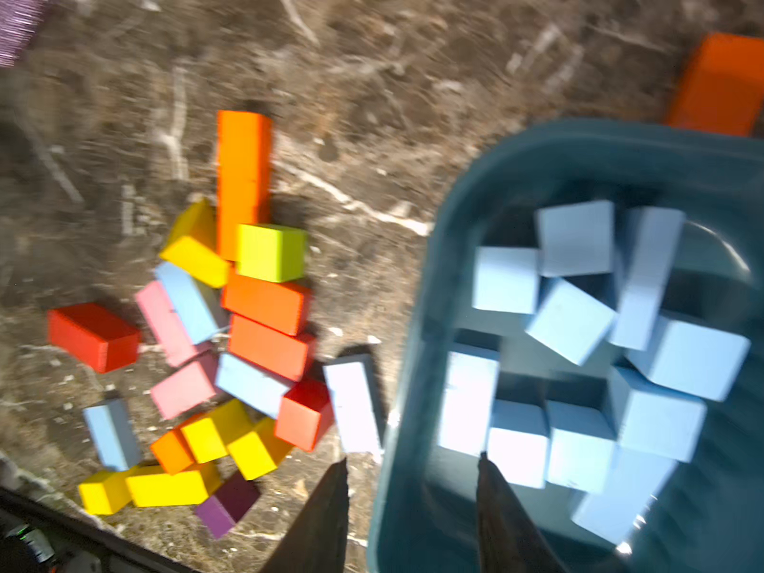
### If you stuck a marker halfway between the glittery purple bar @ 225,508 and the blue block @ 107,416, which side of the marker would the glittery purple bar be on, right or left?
Right.

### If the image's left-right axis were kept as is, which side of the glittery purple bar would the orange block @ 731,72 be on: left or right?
Right.

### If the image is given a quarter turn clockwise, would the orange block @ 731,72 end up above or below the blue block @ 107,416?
Below.

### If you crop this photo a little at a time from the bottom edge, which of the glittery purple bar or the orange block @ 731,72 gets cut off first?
The glittery purple bar.

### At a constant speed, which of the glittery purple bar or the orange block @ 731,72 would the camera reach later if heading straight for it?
The glittery purple bar.

